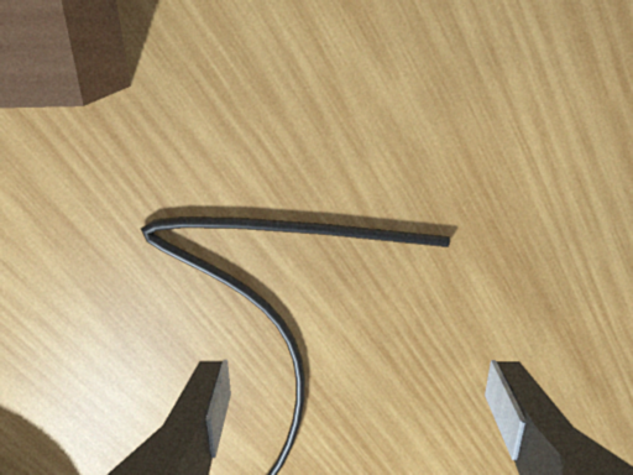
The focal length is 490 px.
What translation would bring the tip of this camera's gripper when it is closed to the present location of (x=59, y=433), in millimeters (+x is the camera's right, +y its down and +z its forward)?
(-152, 66, 125)

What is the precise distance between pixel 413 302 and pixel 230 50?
13.9 centimetres

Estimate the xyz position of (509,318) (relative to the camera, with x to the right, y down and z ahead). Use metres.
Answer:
(0.095, 0.040, 0.241)

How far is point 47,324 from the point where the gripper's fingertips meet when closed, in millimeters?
171

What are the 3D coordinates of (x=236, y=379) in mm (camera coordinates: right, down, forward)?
(-41, 73, 253)

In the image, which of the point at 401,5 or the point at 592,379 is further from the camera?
the point at 592,379

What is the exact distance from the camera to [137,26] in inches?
7.20

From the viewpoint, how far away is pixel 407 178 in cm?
21.0

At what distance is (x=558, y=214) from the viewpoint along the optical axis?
218 millimetres

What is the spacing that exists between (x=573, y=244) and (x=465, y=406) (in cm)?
10.4

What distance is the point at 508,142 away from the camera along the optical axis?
0.670 feet

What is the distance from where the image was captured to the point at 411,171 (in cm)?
20.9

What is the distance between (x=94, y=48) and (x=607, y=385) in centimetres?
28.5

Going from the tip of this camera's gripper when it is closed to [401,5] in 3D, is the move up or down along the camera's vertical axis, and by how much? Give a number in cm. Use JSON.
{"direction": "up", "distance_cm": 12.7}

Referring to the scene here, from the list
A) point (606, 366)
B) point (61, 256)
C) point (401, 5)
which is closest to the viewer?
point (401, 5)

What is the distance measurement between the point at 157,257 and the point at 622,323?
0.749 ft

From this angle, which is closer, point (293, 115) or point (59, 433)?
point (293, 115)

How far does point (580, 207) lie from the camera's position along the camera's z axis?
0.712 feet

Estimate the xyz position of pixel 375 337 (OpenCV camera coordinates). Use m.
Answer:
(0.029, 0.050, 0.244)

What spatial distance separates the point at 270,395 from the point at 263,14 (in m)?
0.18

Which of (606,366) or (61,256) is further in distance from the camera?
(606,366)

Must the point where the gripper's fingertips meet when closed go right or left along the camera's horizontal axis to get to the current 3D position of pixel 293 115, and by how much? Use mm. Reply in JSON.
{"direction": "left", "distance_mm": 21}

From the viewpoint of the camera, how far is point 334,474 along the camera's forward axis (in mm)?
284

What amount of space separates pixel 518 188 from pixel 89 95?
17.2 cm

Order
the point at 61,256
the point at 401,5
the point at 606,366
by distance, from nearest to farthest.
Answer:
the point at 401,5 < the point at 61,256 < the point at 606,366

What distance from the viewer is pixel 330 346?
24.6 cm

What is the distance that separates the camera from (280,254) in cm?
22.4
